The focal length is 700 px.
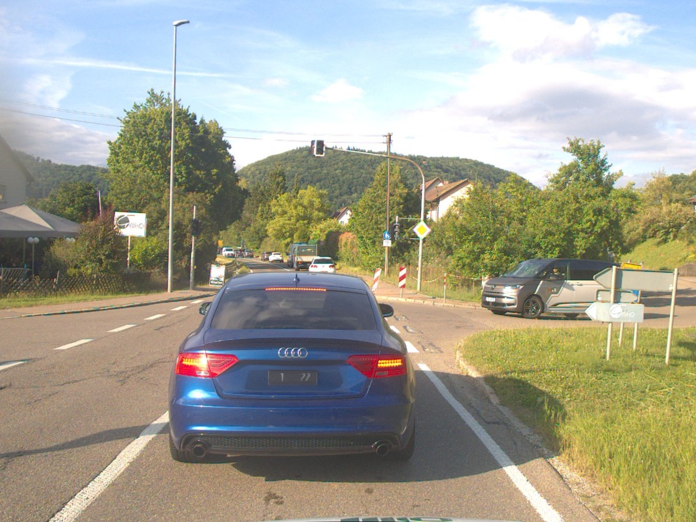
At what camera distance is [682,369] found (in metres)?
11.1

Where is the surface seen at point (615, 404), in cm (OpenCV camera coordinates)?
(275, 140, 718)

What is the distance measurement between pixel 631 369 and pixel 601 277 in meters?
1.67

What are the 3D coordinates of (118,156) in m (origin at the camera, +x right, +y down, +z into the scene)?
(-23.38, -10.18, 71.86)

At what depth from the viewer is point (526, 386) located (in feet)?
27.1

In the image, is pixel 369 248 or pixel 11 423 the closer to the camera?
pixel 11 423

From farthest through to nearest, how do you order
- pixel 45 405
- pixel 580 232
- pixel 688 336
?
pixel 580 232 > pixel 688 336 > pixel 45 405

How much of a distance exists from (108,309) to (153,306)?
158 cm

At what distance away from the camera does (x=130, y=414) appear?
6937mm

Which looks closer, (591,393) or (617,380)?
(591,393)

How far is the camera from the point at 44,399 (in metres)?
7.87

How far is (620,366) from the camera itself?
10.9 metres

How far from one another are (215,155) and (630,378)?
65.6m

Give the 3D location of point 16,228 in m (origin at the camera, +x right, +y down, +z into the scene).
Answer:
(-14.77, -1.38, 31.52)

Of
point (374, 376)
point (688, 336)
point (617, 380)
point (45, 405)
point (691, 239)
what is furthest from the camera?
point (691, 239)

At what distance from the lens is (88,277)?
30746 millimetres

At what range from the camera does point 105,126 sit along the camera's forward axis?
1751 inches

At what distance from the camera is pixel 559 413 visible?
22.0 feet

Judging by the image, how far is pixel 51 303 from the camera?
2195 cm

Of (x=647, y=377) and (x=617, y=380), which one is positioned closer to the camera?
(x=617, y=380)

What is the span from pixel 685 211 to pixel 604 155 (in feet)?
144

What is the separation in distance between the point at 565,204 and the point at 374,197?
1070 inches

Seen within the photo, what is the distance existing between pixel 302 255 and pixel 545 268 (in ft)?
145
